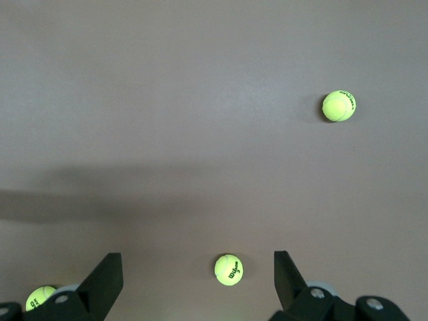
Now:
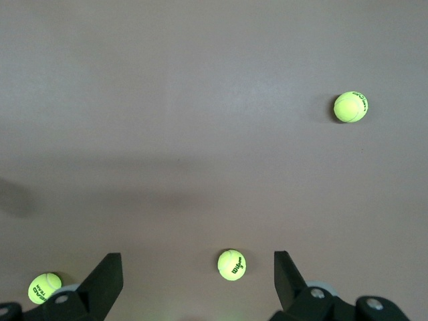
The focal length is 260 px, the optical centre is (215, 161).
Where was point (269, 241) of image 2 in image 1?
[265, 244]
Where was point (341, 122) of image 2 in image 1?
[330, 121]
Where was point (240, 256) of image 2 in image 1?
[236, 260]
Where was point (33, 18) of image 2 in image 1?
[21, 34]
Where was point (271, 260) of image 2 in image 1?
[269, 262]
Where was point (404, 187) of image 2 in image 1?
[398, 183]
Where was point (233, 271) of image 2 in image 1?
[229, 276]
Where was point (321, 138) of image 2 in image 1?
[311, 138]
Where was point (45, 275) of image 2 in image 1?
[43, 289]
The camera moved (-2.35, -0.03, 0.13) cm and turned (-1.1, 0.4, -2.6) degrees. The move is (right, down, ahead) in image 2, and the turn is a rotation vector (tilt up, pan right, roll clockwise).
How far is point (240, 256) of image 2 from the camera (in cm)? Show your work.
Match in image 1: (236, 260)
Lens distortion: small
Corrected for the turn = (236, 260) rotated by (1.1, -0.4, 2.6) degrees = (230, 255)
Disparity in x = 230 - 240 = -10 px
Pixels from centre = 230 - 215 = 15 px
Depth = (focal length * move right - pixels from centre * move ahead) / disparity = (260 * (-2.35) - 15 * 0.13) / (-10) = (-611 - 1.95) / (-10) = -612.95 / (-10) = 61.3 cm
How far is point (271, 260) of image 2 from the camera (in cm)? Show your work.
Match in image 1: (269, 262)
Lens distortion: small
Corrected for the turn = (269, 262) rotated by (1.1, -0.4, 2.6) degrees = (262, 258)
Disparity in x = 262 - 271 = -9 px, too small to triangulate
Depth: about 66.1 cm
